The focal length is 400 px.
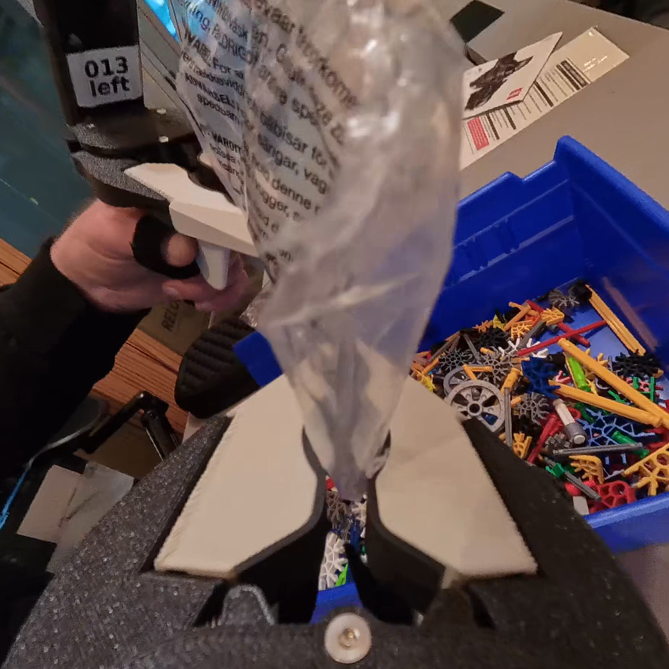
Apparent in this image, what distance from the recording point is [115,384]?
62.2 cm

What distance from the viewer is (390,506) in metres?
0.070

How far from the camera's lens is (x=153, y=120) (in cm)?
26.7

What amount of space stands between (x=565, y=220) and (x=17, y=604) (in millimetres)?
507

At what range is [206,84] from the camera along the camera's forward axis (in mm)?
118

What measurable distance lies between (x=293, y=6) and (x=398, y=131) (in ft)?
0.098

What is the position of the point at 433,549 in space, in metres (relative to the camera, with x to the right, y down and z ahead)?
(0.017, 0.036, 0.062)

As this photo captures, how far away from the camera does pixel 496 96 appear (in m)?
0.767

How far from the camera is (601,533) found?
0.138 metres

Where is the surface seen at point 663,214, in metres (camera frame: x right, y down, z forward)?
(0.143, -0.050, 0.174)

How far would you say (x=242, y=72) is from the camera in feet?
0.353

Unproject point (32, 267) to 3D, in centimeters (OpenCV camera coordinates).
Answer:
(-22.1, -4.4, 31.3)

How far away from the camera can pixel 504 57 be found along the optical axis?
843mm

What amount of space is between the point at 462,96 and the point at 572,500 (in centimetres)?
21.2

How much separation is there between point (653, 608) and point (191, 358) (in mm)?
520

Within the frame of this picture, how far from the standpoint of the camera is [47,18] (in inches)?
8.55

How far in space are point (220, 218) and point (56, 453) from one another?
1.471 ft

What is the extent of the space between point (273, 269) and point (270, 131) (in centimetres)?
2.0
